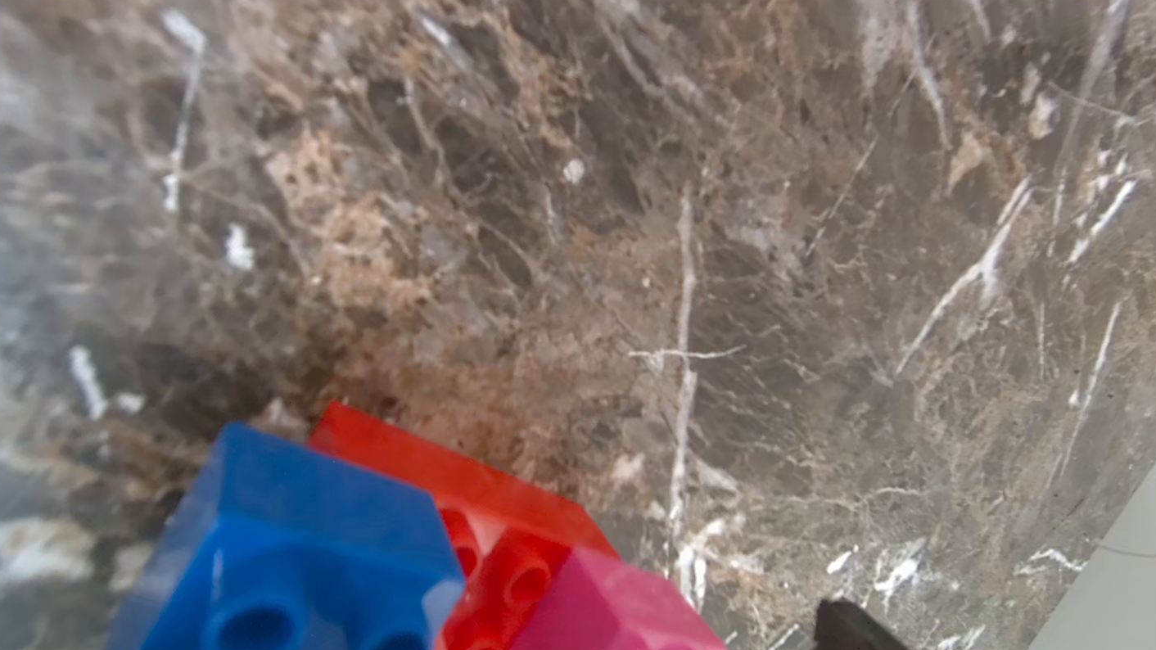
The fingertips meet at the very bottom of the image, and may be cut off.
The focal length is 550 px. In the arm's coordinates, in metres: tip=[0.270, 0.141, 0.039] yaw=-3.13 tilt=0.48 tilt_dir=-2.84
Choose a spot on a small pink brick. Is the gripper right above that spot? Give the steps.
Small pink brick: at (609, 633)
Where the gripper would land: (552, 637)
Gap right in the picture ≈ 0.007 m
Gap up in the picture ≈ 0.004 m
Picture right, in the arm's axes = (cos(yaw), sin(yaw)) = (cos(-3.13), sin(-3.13)) = (-1.000, -0.012)
Picture up, in the arm's axes = (-sin(yaw), cos(yaw)) = (0.012, -1.000)
Move = gap right × picture right + gap up × picture up = 0.007 × (-1.000, -0.012) + 0.004 × (0.012, -1.000) = (-0.007, -0.004) m
Target = tip + move = (0.270, 0.141) + (-0.007, -0.004) = (0.263, 0.137) m
Length of the move = √((-0.007)² + (-0.004)²) = 0.008 m
Lined up (within 0.02 m)? 0.008 < 0.02, so yes
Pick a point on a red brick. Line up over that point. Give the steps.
Red brick: at (449, 480)
Where the gripper would land: (552, 637)
Gap right in the picture ≈ -0.012 m
Gap up in the picture ≈ 0.023 m
Picture right, in the arm's axes = (cos(yaw), sin(yaw)) = (cos(-3.13), sin(-3.13)) = (-1.000, -0.012)
Picture up, in the arm's axes = (-sin(yaw), cos(yaw)) = (0.012, -1.000)
Move = gap right × picture right + gap up × picture up = -0.012 × (-1.000, -0.012) + 0.023 × (0.012, -1.000) = (0.012, -0.023) m
Target = tip + move = (0.270, 0.141) + (0.012, -0.023) = (0.282, 0.118) m
Length of the move = √(0.012² + (-0.023)²) = 0.026 m
Lined up before moving (within 0.02 m)? 0.026 ≥ 0.02, so no
